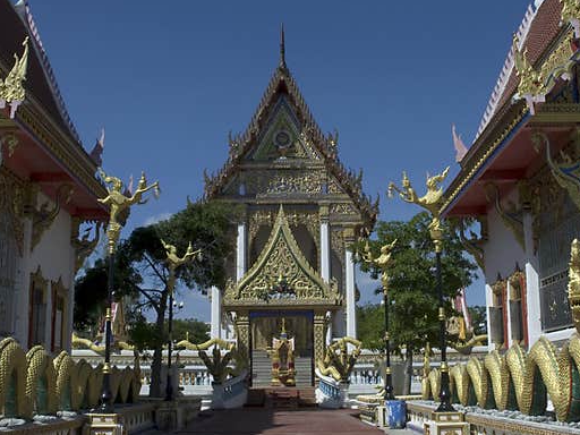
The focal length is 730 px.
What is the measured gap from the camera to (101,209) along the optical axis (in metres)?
15.6

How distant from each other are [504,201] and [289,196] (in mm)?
18104

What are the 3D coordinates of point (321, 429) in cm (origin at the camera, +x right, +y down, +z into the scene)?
(63, 429, 1464)

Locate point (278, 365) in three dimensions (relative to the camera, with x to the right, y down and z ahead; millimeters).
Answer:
(-441, 5486, 27007)

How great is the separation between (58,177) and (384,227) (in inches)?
447

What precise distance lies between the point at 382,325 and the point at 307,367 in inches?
226

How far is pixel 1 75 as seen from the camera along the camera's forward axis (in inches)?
422

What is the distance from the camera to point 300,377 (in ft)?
92.5

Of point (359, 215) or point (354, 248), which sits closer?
point (354, 248)

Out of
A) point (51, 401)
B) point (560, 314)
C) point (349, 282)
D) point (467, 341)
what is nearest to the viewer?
point (51, 401)

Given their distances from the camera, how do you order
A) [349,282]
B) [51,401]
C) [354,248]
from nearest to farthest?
1. [51,401]
2. [354,248]
3. [349,282]

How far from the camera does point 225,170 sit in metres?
31.7

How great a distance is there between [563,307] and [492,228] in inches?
177

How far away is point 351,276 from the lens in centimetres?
3137

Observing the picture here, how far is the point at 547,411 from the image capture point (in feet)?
31.3

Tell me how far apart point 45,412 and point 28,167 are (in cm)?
474

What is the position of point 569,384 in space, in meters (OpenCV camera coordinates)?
(2.68, 1.60, 6.96)

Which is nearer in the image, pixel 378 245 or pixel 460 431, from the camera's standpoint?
pixel 460 431

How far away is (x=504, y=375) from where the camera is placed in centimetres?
927

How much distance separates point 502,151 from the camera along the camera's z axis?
11.6 m

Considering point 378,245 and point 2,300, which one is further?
point 378,245

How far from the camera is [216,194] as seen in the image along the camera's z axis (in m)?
31.5

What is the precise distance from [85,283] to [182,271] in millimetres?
3085
